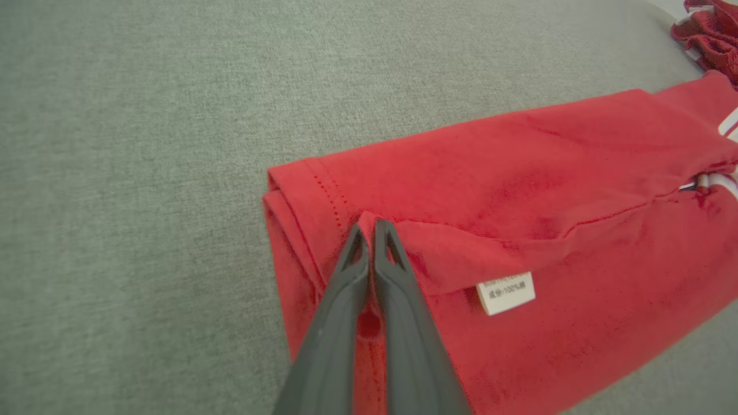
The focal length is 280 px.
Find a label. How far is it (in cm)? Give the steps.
Position in the image: (505, 292)
Edge pixels: (503, 278), (510, 309)
Span in pixels = sqrt((510 - 503)^2 + (309 - 278)^2) = 32 px
Real span ≈ 1.2 cm
Distance = focal length * real span / span in pixels = 280 * 1.2 / 32 = 10.5 cm
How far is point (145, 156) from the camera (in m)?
0.103
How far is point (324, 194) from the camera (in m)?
0.106
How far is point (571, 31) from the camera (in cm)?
22.5
